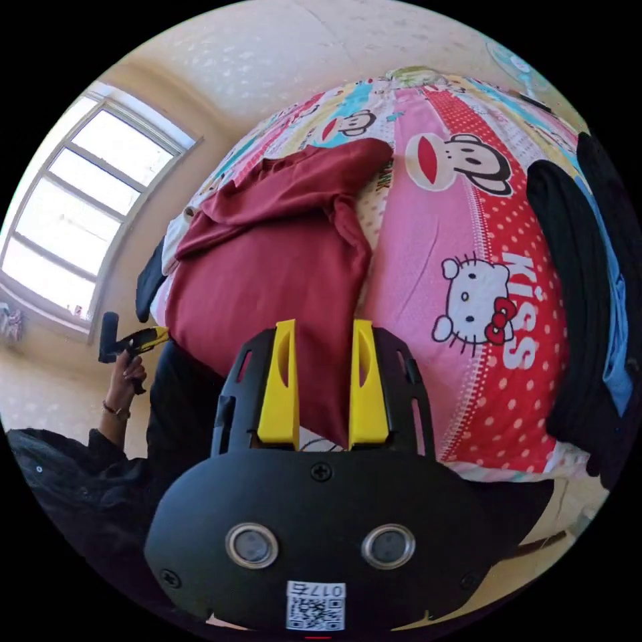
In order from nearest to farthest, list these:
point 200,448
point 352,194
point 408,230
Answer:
point 408,230
point 352,194
point 200,448

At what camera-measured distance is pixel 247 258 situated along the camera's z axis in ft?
0.73

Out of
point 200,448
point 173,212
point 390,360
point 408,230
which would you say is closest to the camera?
point 390,360

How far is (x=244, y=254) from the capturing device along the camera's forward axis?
0.23 meters

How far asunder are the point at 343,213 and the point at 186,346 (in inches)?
12.22

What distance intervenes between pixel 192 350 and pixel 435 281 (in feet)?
1.08

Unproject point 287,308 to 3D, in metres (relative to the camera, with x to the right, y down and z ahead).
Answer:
(-0.033, -0.018, 0.176)

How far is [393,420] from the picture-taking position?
0.06 m

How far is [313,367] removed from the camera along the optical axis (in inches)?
5.67

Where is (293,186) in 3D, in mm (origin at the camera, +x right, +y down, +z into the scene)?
(-36, -180, 201)

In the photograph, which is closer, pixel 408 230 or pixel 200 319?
pixel 408 230

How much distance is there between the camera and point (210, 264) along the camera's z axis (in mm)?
268

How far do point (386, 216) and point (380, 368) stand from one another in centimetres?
16.1

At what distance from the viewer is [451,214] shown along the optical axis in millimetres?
131

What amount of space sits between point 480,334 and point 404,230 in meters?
0.11

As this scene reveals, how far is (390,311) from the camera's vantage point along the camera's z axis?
135 millimetres

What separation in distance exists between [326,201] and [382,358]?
18.3cm

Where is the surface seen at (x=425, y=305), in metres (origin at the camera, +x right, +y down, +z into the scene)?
(0.074, -0.016, 0.122)

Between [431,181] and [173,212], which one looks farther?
[173,212]

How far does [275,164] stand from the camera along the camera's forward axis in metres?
0.28

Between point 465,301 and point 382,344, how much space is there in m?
0.07

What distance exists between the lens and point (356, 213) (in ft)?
0.63

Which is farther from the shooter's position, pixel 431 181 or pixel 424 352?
pixel 431 181
